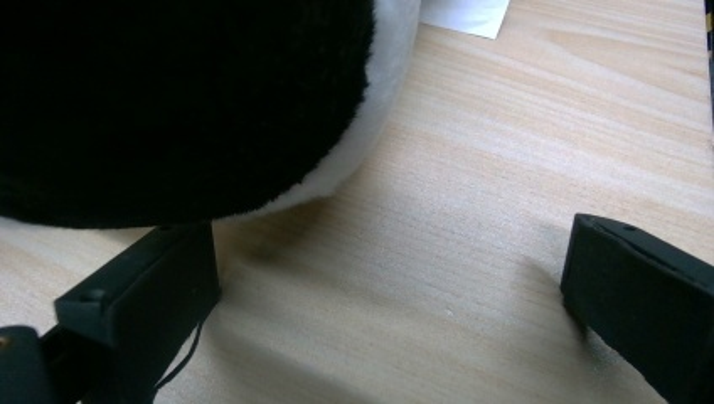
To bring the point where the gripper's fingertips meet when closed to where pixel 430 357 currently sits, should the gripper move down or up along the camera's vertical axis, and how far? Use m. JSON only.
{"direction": "down", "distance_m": 0.031}

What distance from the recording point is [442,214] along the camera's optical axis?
11.1 centimetres

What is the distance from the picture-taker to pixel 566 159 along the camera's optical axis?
12.0 centimetres

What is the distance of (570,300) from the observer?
0.10m

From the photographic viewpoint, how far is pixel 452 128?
126 mm

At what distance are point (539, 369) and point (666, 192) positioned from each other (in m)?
0.07

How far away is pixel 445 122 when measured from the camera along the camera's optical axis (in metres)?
0.13

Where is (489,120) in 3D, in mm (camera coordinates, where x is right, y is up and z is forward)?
(47, 29, 127)

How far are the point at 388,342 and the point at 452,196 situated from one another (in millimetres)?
48

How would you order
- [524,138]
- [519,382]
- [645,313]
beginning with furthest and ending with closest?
[524,138], [519,382], [645,313]

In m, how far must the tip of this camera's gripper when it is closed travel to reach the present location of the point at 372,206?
0.008

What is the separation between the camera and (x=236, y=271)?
10.3cm

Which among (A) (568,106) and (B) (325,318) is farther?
(A) (568,106)

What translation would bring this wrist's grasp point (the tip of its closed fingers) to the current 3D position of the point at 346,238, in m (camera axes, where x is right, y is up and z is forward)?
(-0.012, -0.002, -0.005)

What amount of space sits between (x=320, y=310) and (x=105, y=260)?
63 millimetres

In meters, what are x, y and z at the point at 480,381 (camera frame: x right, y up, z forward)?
(0.031, -0.044, 0.090)

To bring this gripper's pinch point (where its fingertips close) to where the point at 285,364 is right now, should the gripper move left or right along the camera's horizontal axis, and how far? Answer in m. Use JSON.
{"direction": "left", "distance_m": 0.027}

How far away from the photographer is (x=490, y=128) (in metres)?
0.13

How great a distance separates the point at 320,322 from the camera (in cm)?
9.7

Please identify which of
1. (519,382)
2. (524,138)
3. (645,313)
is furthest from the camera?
(524,138)

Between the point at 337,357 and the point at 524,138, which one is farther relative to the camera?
the point at 524,138

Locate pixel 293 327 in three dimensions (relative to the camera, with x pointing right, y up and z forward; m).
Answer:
(-0.016, -0.033, 0.096)

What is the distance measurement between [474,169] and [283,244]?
6.5 centimetres

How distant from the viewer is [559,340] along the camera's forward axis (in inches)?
3.73

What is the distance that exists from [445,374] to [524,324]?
0.084 ft

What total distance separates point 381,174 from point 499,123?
0.152 ft

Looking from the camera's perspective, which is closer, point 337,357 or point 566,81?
point 337,357
